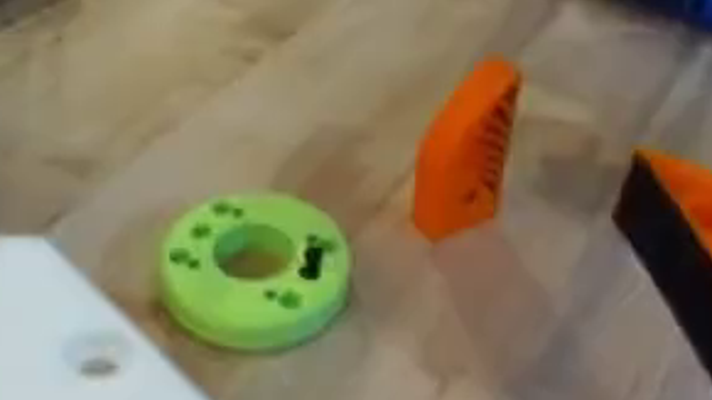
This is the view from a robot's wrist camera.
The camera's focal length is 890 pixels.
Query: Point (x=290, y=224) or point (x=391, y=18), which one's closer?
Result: Point (x=290, y=224).
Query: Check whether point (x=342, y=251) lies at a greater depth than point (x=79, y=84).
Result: Nope.
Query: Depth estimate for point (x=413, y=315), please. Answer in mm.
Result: About 417 mm.
